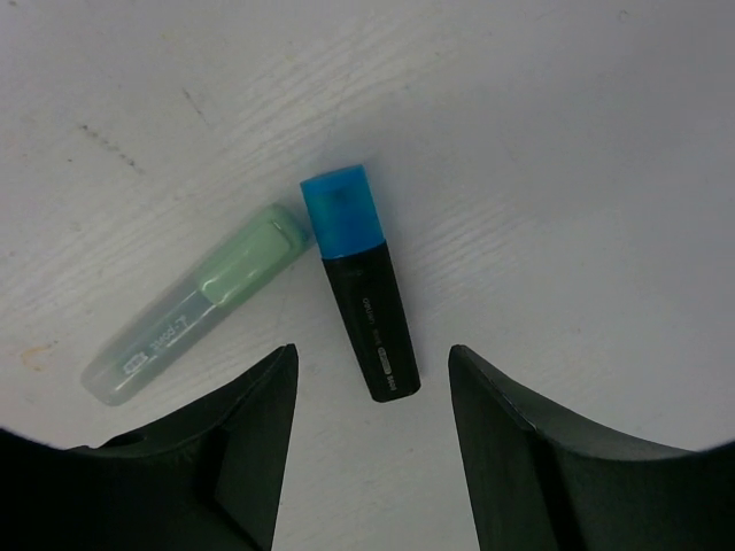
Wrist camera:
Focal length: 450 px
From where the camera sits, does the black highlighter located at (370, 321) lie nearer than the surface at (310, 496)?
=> Yes
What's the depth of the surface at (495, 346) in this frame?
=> 216 millimeters
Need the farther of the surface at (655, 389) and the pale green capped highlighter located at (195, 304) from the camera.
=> The surface at (655, 389)
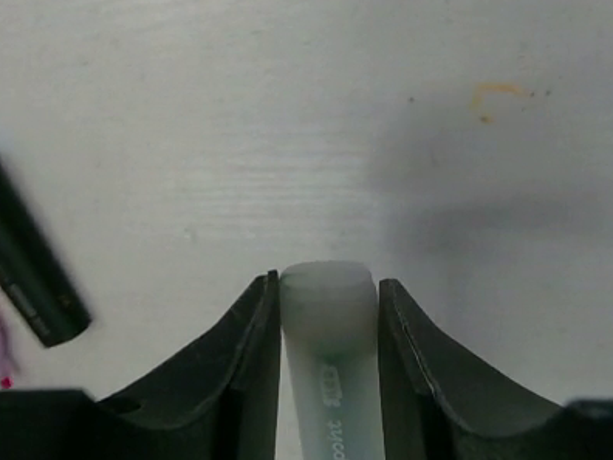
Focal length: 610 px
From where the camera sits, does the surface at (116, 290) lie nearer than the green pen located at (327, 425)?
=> No
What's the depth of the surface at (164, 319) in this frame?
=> 231 millimeters
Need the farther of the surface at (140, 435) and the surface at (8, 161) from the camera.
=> The surface at (8, 161)
